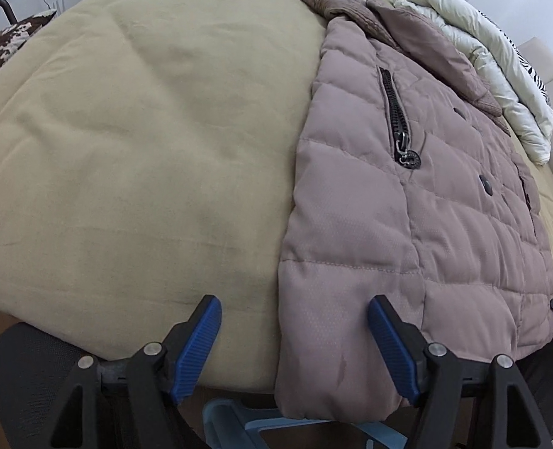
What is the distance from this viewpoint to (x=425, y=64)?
280 millimetres

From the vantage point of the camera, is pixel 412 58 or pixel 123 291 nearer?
pixel 123 291

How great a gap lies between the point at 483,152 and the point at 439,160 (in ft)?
0.404

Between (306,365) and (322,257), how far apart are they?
5.1 centimetres

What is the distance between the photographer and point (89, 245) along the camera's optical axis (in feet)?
0.318

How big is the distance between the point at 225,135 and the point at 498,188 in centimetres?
29.4

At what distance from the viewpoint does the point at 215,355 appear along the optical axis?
0.103 metres

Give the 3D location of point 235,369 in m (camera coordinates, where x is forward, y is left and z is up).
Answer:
(0.103, 0.020, -0.067)

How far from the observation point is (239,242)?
0.396 feet

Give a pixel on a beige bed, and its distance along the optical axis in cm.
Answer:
[135,141], 12.1 cm

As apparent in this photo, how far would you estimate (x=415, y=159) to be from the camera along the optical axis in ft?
0.558

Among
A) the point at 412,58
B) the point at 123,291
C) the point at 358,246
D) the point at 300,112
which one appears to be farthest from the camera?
the point at 412,58

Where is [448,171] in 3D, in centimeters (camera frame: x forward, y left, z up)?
(17.7, -14.6, 4.6)

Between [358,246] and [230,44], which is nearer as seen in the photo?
[358,246]

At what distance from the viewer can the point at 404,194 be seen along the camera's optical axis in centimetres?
15.1

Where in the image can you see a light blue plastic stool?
(293, 440)

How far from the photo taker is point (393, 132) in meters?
0.176

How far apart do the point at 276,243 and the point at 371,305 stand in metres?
0.056

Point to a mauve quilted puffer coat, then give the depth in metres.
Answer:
(416,201), 0.152 metres

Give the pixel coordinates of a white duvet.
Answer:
(480,52)

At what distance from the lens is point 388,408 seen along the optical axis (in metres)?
0.094
